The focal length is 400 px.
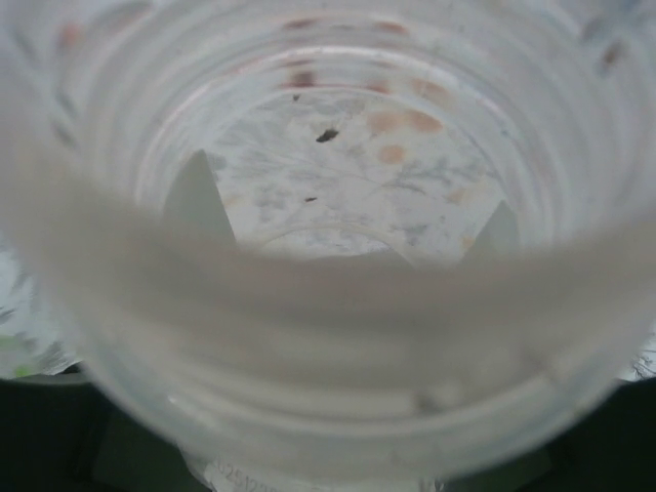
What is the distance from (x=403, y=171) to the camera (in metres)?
0.34

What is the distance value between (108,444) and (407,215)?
0.936 feet

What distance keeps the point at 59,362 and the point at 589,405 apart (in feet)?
1.09

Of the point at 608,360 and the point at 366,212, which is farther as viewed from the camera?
the point at 366,212

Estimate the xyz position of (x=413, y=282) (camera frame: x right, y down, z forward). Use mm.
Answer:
(59, 27, 286)

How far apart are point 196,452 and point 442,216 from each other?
27.2cm

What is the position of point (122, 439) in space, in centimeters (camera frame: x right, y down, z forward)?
(-2.6, 2.5, 5.0)

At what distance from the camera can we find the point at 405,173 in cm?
33.4

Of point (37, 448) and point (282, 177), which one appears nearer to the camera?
point (37, 448)

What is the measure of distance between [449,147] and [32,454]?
1.146 ft

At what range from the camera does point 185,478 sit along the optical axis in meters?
0.07

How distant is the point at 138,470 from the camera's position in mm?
55

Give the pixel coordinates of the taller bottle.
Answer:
[329,308]

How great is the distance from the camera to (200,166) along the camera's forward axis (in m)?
0.36

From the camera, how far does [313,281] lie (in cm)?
29.1

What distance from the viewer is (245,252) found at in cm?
31.0

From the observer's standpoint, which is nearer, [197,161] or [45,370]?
[45,370]

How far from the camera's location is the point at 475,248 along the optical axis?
0.30 metres
